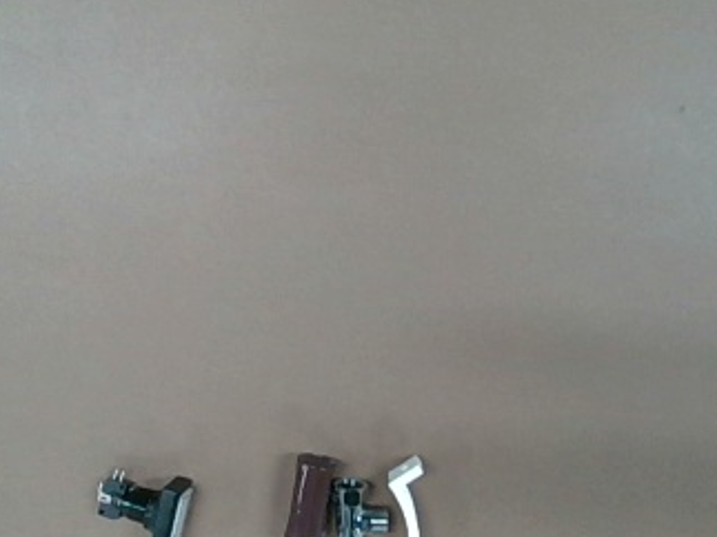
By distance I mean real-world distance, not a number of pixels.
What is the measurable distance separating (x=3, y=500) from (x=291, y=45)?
0.390 m

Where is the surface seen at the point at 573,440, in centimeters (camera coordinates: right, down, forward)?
(15.5, 12.5, 63.1)

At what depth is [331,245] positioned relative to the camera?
61.0 centimetres

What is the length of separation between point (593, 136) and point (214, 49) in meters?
0.269

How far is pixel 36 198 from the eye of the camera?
596mm

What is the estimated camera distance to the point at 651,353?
0.629m

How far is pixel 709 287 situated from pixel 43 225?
0.474m

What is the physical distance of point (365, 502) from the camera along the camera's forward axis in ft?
2.046

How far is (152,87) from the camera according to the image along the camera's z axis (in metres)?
0.595

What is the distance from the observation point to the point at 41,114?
591mm

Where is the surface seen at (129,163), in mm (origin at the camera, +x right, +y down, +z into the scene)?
(-161, -74, 598)

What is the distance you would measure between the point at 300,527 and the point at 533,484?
17.3cm

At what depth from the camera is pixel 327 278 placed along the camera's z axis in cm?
61.2

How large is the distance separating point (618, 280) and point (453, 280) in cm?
11.6

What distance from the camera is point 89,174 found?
0.597 m

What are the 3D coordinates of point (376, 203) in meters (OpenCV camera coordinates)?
(0.011, -0.045, 0.610)

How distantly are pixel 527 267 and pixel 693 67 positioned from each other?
17.6 cm

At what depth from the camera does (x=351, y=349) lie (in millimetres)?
617
